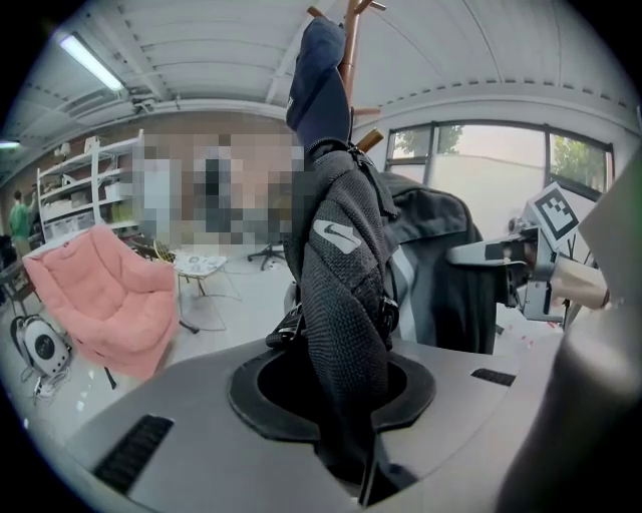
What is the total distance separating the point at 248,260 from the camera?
6.899ft

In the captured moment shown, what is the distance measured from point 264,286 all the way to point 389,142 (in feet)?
10.563

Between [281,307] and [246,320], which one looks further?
[281,307]

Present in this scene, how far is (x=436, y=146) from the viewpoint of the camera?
69.47 inches

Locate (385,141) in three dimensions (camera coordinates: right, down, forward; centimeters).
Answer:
(116.8, -219.0, 240.2)

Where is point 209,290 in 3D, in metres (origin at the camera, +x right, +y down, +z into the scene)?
(-1.207, 0.362, 1.348)

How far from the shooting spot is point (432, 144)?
69.43 inches

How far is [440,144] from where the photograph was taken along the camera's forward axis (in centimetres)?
170.7

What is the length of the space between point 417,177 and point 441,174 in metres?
0.436

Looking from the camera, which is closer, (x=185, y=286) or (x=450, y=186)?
(x=185, y=286)

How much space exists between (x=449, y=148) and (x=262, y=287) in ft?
10.575

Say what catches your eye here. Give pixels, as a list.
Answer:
- black mesh shoulder strap [346, 291]

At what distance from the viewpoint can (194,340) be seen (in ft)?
2.696

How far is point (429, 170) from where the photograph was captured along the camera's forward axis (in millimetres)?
1934

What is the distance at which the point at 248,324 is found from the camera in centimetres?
109.5

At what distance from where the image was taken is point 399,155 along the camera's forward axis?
236.3 centimetres

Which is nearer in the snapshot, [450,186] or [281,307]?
[281,307]

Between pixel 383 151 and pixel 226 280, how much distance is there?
11.007 ft
